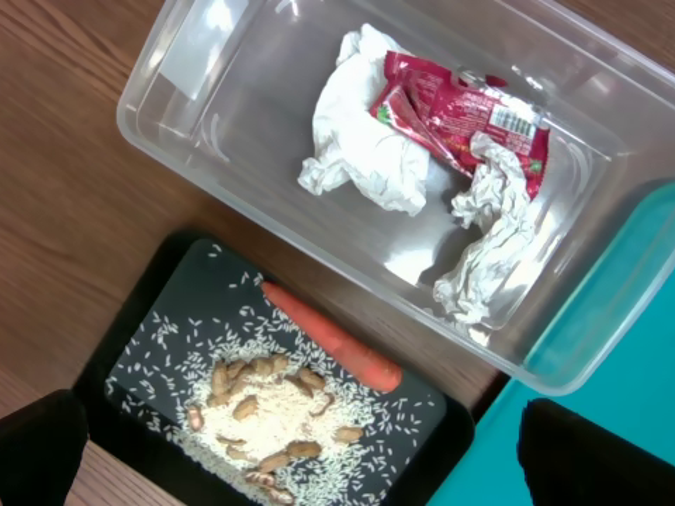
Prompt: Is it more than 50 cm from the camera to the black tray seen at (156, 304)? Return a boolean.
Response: false

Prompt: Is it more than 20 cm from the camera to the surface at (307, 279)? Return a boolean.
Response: true

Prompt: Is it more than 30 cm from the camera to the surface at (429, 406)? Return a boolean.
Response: true

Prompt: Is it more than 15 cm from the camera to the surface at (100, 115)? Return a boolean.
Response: true

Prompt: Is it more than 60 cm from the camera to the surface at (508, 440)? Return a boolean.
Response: false

